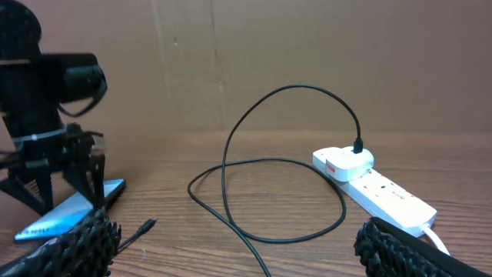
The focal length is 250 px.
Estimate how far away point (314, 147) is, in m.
0.54
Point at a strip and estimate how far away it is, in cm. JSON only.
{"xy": [384, 195], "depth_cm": 34.9}
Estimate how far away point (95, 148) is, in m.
0.36
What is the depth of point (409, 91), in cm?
55.2
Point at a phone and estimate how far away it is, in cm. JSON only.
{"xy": [70, 211], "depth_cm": 35.8}
